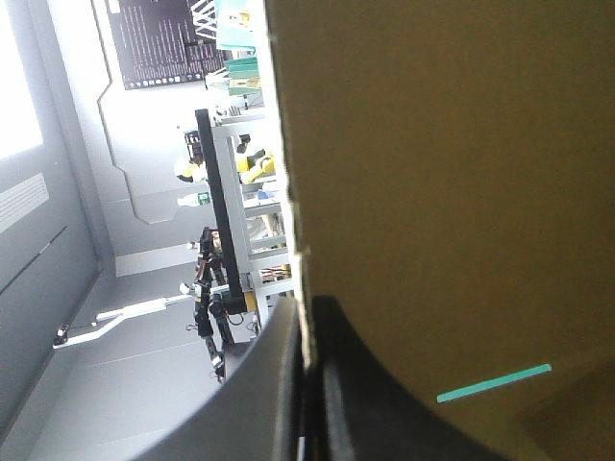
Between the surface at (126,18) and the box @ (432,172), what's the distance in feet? 16.2 feet
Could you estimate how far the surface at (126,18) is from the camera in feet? 14.7 feet
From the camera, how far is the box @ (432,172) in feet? 0.6 feet
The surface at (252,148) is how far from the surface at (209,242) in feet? 4.1 feet
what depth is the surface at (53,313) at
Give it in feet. 13.9 feet
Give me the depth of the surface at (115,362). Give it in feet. 13.0 feet
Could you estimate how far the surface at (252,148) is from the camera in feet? 11.2 feet
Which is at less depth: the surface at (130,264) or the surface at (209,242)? the surface at (209,242)
